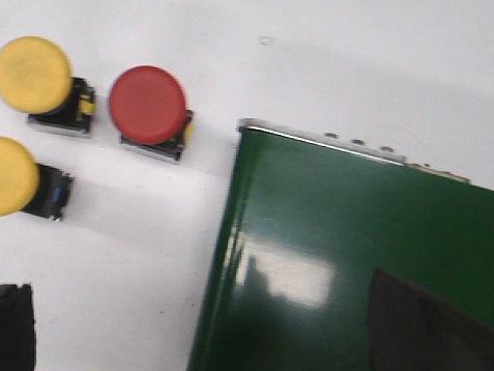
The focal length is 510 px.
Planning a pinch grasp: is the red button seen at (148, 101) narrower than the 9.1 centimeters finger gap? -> Yes
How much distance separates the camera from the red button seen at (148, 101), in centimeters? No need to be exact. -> 25
